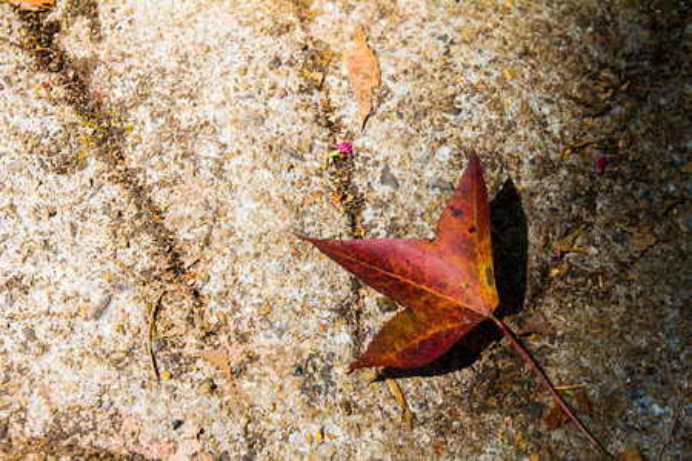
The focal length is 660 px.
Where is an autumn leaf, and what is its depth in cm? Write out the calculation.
Location: (428, 278)
Edge pixels: (371, 366), (485, 185)
Span in pixels = sqrt((485 - 371)^2 + (366 - 185)^2) = 214 px
Real span ≈ 6.1 cm
Depth = focal length * real span / span in pixels = 660 * 6.1 / 214 = 18.8 cm
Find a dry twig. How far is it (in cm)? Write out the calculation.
Location: (151, 332)
Edge pixels: (154, 377), (162, 289)
Span in pixels = sqrt((162 - 154)^2 + (377 - 289)^2) = 88 px
Real span ≈ 2.8 cm
Depth = focal length * real span / span in pixels = 660 * 2.8 / 88 = 21.0 cm
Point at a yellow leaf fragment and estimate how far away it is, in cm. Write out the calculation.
Location: (362, 72)
Edge pixels: (359, 25), (362, 128)
Span in pixels = sqrt((362 - 359)^2 + (128 - 25)^2) = 103 px
Real span ≈ 3.5 cm
Depth = focal length * real span / span in pixels = 660 * 3.5 / 103 = 22.4 cm
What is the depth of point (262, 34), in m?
0.234
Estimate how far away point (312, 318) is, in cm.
20.7
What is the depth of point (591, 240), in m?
0.212
